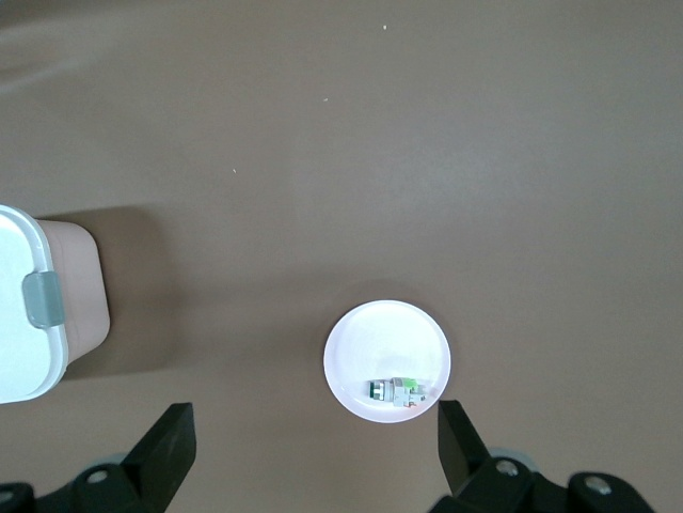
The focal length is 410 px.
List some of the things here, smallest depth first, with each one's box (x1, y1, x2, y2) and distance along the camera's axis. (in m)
1. white plastic container: [0, 205, 110, 404]; 0.478 m
2. white round plate: [323, 300, 450, 423]; 0.609 m

